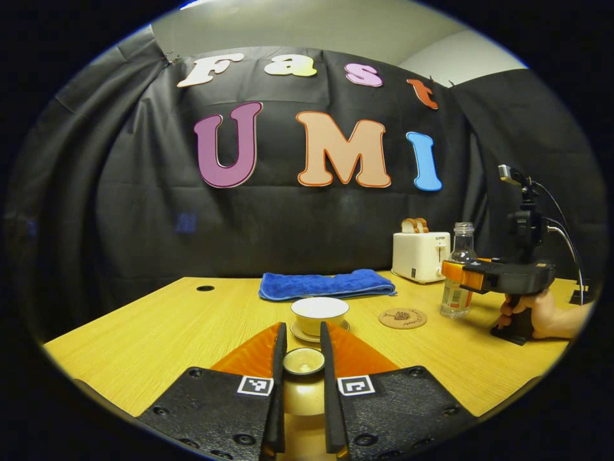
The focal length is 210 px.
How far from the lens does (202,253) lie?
626 mm

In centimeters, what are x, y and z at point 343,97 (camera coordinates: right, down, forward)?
(14.3, -59.3, 63.3)

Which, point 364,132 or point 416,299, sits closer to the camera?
point 416,299

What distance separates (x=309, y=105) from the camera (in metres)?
0.61

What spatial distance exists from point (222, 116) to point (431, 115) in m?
0.91

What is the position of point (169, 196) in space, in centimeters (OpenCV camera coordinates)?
(-48.3, -14.0, 59.4)

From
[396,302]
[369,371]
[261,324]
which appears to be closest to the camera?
[369,371]

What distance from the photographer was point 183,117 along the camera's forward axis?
574 mm

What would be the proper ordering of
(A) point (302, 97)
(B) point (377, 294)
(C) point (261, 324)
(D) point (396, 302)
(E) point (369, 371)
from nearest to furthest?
(E) point (369, 371)
(C) point (261, 324)
(D) point (396, 302)
(B) point (377, 294)
(A) point (302, 97)

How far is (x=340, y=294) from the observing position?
1.455 feet

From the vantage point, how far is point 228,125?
559 millimetres

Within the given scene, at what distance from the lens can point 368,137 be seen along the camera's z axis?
63.8cm

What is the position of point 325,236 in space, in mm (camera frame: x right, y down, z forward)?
(61, 22, 662)

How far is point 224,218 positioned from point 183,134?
0.41 metres

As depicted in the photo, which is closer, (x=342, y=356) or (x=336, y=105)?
(x=342, y=356)

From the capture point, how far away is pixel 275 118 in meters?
0.60

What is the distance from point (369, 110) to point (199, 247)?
0.85 m

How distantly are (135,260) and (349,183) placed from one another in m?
0.81

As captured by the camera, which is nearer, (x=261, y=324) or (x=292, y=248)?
(x=261, y=324)

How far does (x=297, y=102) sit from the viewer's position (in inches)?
23.93

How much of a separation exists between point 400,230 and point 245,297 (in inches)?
22.37

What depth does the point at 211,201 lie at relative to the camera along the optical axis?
0.62 m

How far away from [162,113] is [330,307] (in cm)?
96.0
